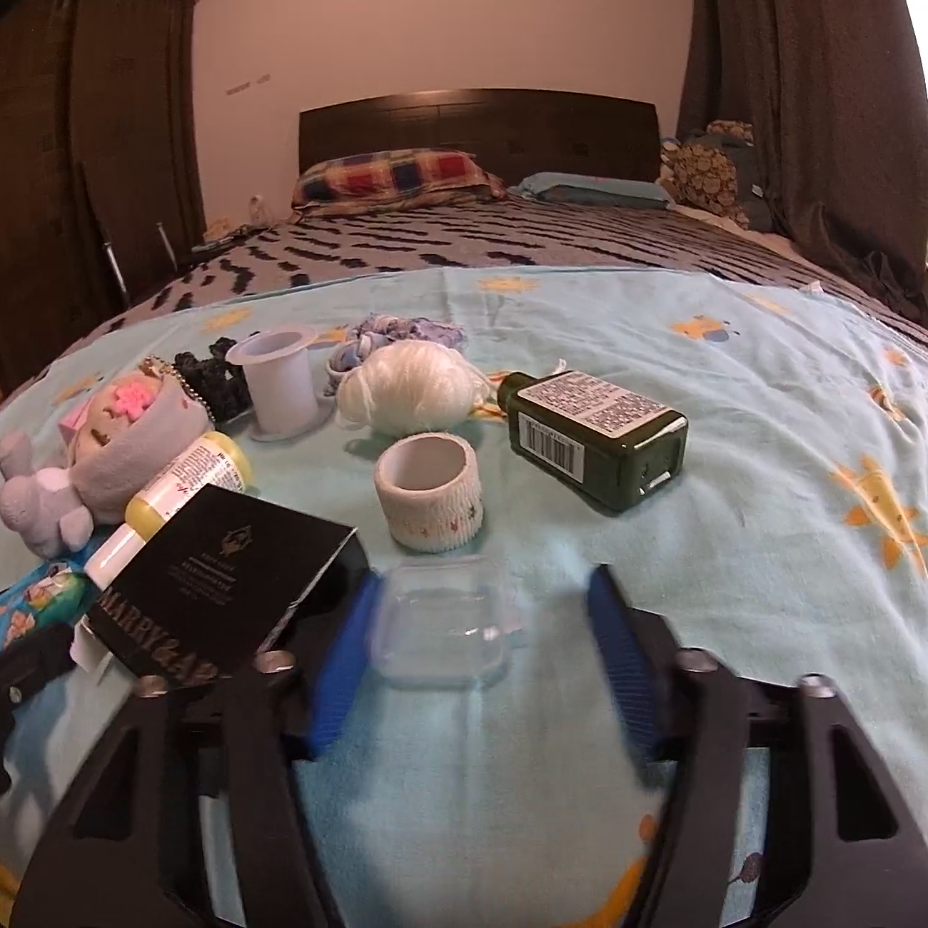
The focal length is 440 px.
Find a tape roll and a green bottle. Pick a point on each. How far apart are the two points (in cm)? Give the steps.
Tape roll: at (429, 493), depth ≈ 12.5 cm
Green bottle: at (597, 436), depth ≈ 13.8 cm
Difference in the image plane ≈ 5.5 cm
Depth difference = 13.8 - 12.5 = 1.3 cm
Distance = √(difference in the image plane² + depth difference²) = √(5.5² + 1.3²) = 5.7 cm
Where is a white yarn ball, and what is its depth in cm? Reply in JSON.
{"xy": [411, 390], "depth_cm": 16.5}
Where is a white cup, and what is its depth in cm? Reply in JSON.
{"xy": [279, 382], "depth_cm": 19.0}
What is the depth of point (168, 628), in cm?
8.9
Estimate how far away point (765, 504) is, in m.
0.133
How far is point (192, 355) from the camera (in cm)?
18.8
